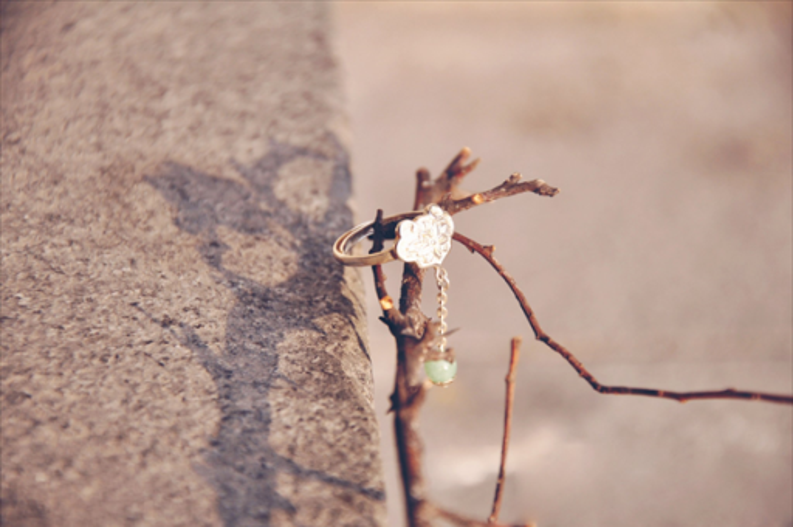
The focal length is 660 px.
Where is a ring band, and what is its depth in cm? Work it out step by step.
Pixel: (363, 233)
Endpoints: (336, 259), (423, 213)
Span in the image = √((423 - 336)² + (259 - 213)²) = 98 px
Physical span ≈ 1.9 cm
Depth = focal length · physical span / span in the image = 660 · 1.9 / 98 = 12.8 cm
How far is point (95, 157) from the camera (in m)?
0.149
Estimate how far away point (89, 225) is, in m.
0.133
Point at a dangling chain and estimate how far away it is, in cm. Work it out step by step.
Pixel: (442, 304)
Endpoints: (442, 267), (442, 352)
Span in the image = 352 - 267 = 85 px
Physical span ≈ 1.6 cm
Depth = focal length · physical span / span in the image = 660 · 1.6 / 85 = 12.4 cm
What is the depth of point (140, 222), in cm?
13.7
